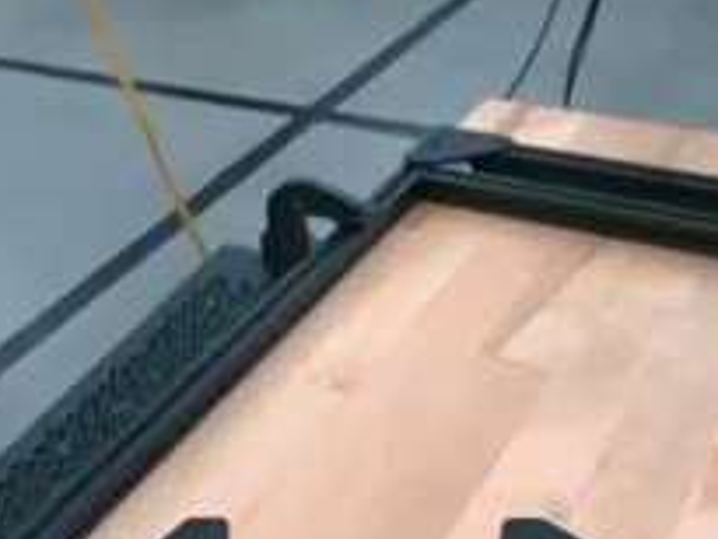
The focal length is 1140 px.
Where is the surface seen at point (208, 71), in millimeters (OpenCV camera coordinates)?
(-445, -568, 3340)

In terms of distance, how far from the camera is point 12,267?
2471mm

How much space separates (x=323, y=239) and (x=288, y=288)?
67 millimetres

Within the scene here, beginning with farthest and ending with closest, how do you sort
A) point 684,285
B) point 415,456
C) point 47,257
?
point 47,257, point 684,285, point 415,456

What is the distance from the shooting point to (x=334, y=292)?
72.7 cm

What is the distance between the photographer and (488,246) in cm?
76.4

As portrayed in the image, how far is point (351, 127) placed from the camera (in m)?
2.960

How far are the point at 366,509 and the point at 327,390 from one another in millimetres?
99

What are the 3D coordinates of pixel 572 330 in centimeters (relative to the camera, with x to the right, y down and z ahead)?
(12.4, 3.7, 67.8)

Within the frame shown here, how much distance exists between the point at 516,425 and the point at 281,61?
9.345 ft

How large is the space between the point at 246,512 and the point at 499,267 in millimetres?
266

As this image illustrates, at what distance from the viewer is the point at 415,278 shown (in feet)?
2.410

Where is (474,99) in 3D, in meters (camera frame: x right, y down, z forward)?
(0.294, -0.436, 3.055)

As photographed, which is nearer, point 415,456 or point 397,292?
point 415,456

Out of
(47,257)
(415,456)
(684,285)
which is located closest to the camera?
(415,456)

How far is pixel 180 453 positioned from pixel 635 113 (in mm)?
2435

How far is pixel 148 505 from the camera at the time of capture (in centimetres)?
56.2

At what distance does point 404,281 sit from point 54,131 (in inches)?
98.64

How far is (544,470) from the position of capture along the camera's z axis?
57.6 cm

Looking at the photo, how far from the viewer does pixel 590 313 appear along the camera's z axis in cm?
69.1

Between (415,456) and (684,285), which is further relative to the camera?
(684,285)

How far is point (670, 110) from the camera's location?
9.403 ft
